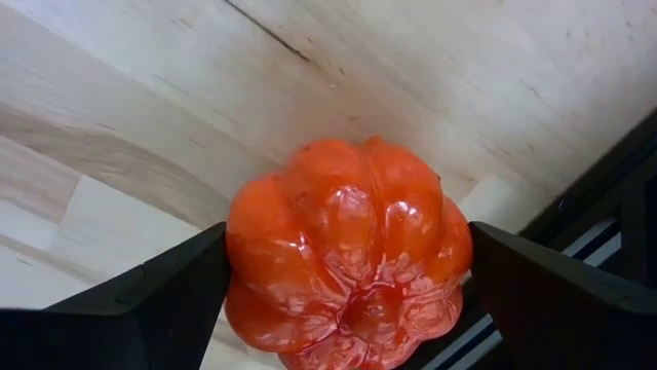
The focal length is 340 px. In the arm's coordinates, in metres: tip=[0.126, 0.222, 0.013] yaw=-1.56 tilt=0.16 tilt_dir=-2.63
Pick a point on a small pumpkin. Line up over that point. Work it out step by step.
Small pumpkin: at (346, 251)
Spot straight below the gripper: (359, 240)
Offset right in the picture ≈ -0.008 m
Offset up in the picture ≈ 0.016 m, after correcting for the viewing angle (in raw pixels, the point is below the landing spot)
Picture right, in the arm's axes = (cos(yaw), sin(yaw)) = (cos(-1.56), sin(-1.56)) = (0.011, -1.000)
Picture up, in the arm's axes = (-sin(yaw), cos(yaw)) = (1.000, 0.011)
Move = offset right × picture right + offset up × picture up = -0.008 × (0.011, -1.000) + 0.016 × (1.000, 0.011) = (0.016, 0.008) m
Goal = tip + move = (0.126, 0.222) + (0.016, 0.008) = (0.142, 0.230) m
Length of the move = √(0.016² + 0.008²) = 0.018 m
Lined up to begin with (within 0.02 m)? 0.018 < 0.02, so yes
